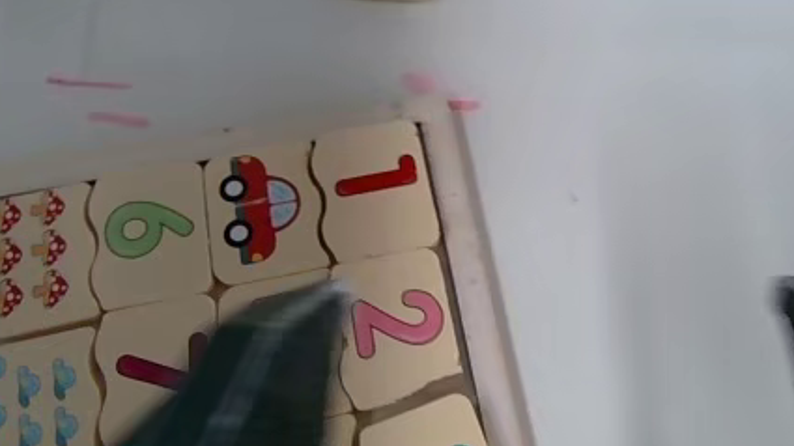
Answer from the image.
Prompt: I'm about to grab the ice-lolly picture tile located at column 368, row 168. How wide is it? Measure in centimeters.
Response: about 2.6 cm

